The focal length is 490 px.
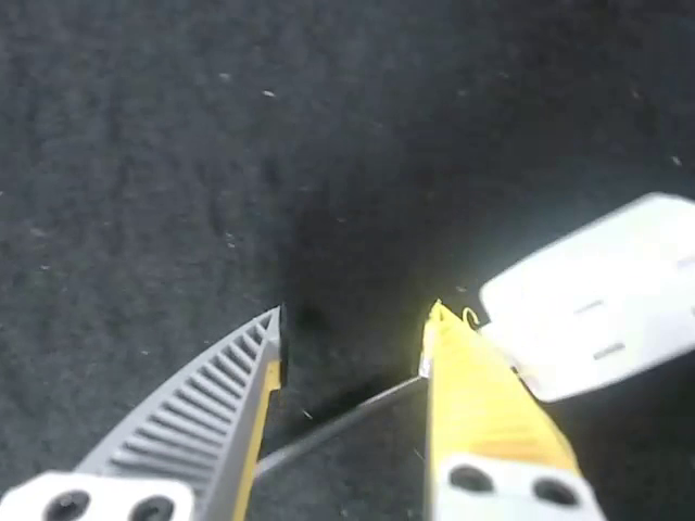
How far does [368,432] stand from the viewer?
134 mm

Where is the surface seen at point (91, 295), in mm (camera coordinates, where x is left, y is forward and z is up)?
(62, 127, -11)

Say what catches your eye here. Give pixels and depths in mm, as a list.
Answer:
- socket [603, 292]: 110 mm

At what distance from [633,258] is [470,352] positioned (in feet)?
0.138

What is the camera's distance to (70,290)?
0.416 feet

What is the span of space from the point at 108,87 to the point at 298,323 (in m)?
0.073

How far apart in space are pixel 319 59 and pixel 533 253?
0.070 m

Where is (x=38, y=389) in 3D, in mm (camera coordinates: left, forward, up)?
(79, 132, -36)

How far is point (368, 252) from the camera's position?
0.124 metres

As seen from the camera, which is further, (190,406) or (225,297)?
(225,297)

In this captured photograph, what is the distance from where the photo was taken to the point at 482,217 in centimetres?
12.2

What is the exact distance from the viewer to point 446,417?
8.6 centimetres

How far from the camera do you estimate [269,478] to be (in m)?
0.137

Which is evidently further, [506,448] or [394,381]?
[394,381]

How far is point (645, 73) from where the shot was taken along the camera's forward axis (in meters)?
0.115

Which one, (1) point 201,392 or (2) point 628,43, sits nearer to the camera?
(1) point 201,392

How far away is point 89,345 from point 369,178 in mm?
85

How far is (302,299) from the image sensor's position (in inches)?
4.98
